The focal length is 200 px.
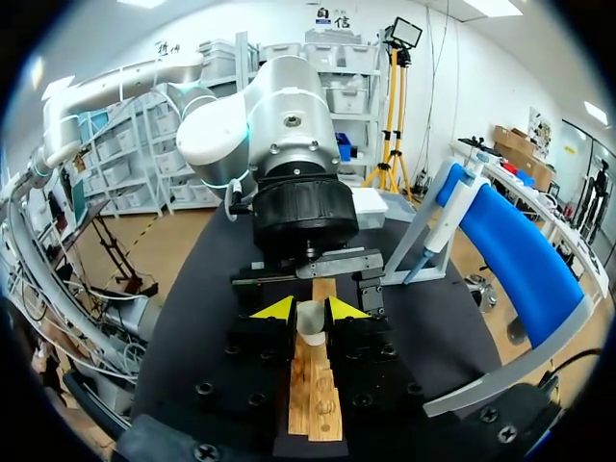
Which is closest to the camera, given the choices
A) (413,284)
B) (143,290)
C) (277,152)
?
(277,152)

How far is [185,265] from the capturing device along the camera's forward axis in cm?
44.5

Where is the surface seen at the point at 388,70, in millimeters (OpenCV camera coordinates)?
(638, -1291, 1247)

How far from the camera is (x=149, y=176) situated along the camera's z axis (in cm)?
182.4

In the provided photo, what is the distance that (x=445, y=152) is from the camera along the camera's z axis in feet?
7.114

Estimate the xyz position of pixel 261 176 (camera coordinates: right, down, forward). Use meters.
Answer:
(-0.050, -0.048, 0.192)

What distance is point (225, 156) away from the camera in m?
0.227

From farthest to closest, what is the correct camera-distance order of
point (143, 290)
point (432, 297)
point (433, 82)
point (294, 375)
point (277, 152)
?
1. point (433, 82)
2. point (143, 290)
3. point (432, 297)
4. point (294, 375)
5. point (277, 152)

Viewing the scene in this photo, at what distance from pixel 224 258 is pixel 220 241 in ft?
0.244

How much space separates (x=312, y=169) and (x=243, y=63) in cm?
176.4

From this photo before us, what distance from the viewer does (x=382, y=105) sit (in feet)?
4.659

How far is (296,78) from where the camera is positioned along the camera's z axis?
192mm

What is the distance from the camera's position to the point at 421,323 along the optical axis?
308mm

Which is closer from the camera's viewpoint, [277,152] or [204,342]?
[277,152]

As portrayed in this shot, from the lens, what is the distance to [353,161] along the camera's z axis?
1.736 m

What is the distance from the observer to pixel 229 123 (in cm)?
20.8

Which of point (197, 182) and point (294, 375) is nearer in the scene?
point (294, 375)

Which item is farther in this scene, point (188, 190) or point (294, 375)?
point (188, 190)

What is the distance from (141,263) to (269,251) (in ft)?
6.872

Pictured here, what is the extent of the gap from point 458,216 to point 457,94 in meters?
2.782

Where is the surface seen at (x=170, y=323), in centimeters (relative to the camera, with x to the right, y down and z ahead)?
(-29.1, 20.4, 30.6)

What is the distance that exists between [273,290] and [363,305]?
270 mm

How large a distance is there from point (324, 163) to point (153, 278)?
6.043 feet
